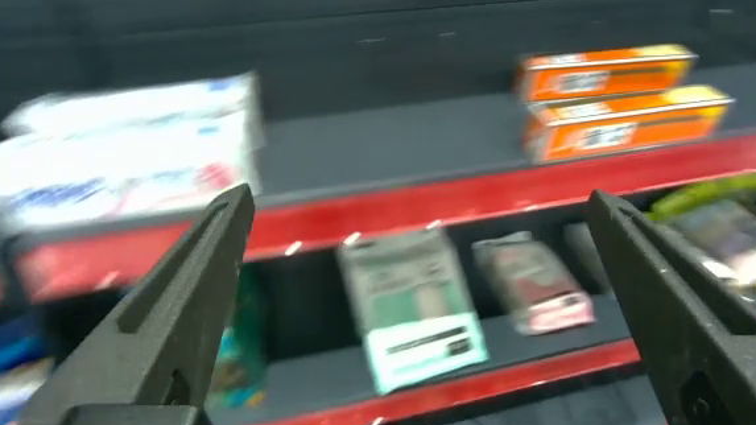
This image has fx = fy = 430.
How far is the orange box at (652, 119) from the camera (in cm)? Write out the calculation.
Physical size ~ 19.1 cm
Edge pixels: (524, 134), (726, 112)
Size in the image = sqrt((726 - 524)**2 + (134 - 112)**2) = 203 px
Distance = focal length * physical size / size in the image = 430 * 19.1 / 203 = 40.5 cm
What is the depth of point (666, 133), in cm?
41.3
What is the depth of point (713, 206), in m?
0.866
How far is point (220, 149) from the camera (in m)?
0.341
